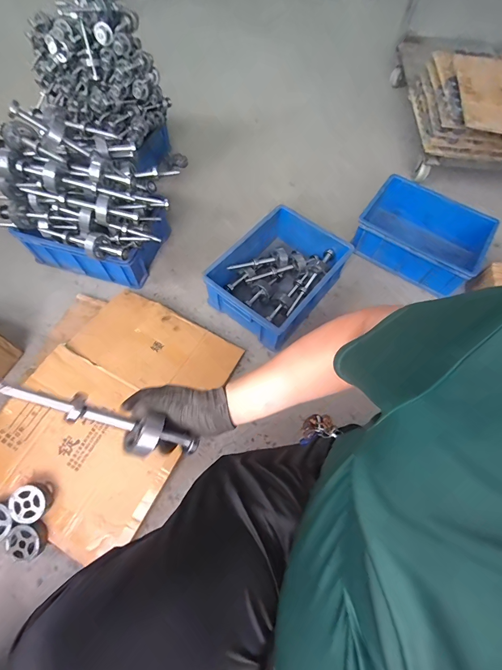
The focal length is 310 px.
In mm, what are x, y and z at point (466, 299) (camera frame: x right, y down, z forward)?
(186, -31, 269)

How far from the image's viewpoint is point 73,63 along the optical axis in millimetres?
1028

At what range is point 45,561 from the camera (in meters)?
0.700

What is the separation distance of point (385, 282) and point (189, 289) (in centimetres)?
69.2

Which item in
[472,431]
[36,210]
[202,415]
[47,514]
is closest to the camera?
[472,431]

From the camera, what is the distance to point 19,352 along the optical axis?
2.972ft

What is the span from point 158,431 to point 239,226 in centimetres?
95.1

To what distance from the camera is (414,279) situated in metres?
1.139

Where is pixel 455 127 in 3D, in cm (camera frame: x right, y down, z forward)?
(74.0, -75.1, 113.2)

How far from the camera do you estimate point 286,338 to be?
1.044m

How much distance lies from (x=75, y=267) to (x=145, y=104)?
64.7 centimetres

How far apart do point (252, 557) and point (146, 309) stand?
748 mm

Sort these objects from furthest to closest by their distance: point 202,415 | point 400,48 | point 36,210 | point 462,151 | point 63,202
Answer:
point 400,48
point 462,151
point 36,210
point 63,202
point 202,415

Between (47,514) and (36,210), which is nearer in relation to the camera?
(47,514)

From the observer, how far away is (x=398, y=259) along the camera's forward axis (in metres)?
1.085

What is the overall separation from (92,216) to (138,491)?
71.1 centimetres

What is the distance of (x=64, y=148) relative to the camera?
84.5 cm

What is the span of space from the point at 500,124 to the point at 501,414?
1.386 m

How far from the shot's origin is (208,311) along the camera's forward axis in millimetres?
1025

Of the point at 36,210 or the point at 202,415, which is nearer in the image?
the point at 202,415

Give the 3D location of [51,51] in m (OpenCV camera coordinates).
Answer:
(-0.654, -0.928, 1.024)

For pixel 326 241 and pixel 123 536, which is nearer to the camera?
pixel 123 536

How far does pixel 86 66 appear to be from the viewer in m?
0.998
